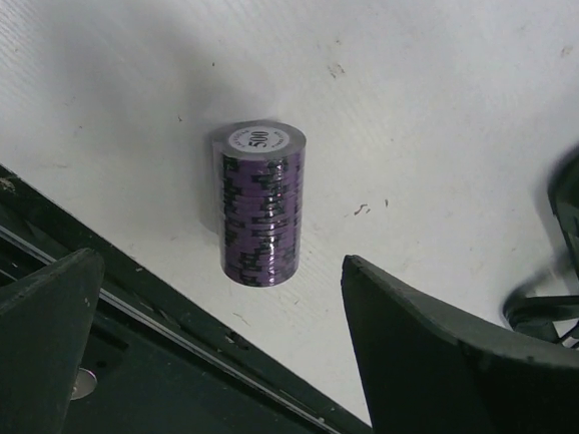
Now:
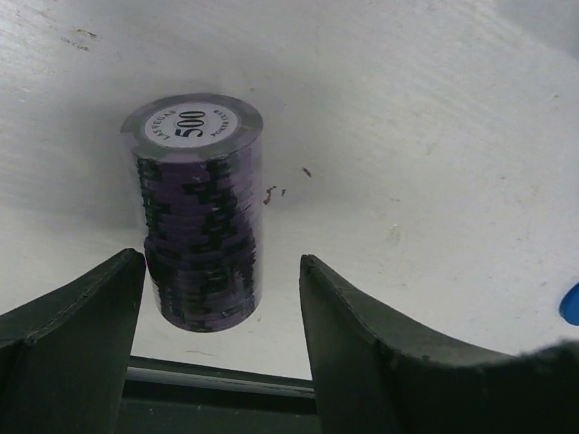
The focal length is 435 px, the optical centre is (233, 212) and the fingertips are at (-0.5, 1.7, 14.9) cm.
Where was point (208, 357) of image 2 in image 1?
[243, 323]
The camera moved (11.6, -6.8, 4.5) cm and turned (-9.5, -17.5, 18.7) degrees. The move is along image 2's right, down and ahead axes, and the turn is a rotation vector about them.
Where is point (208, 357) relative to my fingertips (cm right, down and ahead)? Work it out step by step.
Same point in image 1: (243, 323)
Lens distortion: small
Without the rotation = (243, 323) rotated by (9.5, 17.5, -18.7) degrees = (402, 223)
Shift in x = 402 − 208 = 194 px
Pixels from centre = 402 − 233 = 169 px
Depth = (focal length × move right − pixels from centre × move ahead) ÷ shift = (435 × 11.6 − 169 × 4.5) ÷ 194 = (5046 − 760.5) ÷ 194 = 4285.5 ÷ 194 = 22.1 cm
Right of the camera = (x − centre x) × depth ÷ focal length = (208 − 233) × 22.1 ÷ 435 = -1.3 cm
Down from the camera = (y − centre y) × depth ÷ focal length = (357 − 212) × 22.1 ÷ 435 = 7.4 cm
From the fingertips = (right, down, depth) − fingertips = (-1.3, 7.4, 22.1) − (-0.5, 1.7, 14.9) = (-0.8, 5.7, 7.2) cm
Would the fingertips close on that exact spot? no
